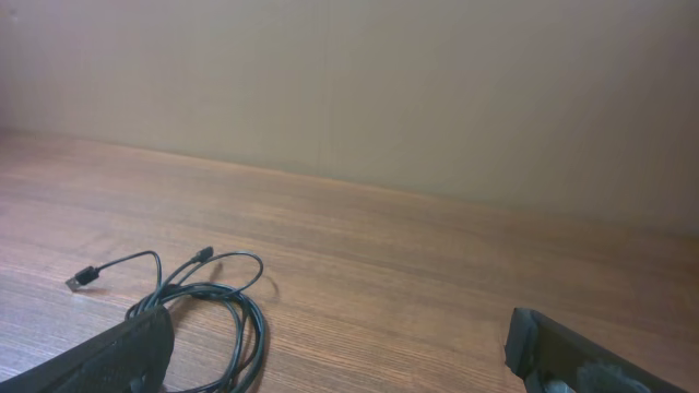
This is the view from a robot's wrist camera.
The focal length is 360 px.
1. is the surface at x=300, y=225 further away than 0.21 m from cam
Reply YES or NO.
YES.
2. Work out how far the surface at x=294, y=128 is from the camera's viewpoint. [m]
0.648 m.
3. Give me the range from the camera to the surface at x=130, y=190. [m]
0.566 m.
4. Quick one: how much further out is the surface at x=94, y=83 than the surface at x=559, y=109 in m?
0.184 m.
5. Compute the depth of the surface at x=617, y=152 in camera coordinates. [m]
0.534 m.
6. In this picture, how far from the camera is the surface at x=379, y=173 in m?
0.643 m.
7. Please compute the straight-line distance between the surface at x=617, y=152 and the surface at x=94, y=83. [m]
0.957 m.
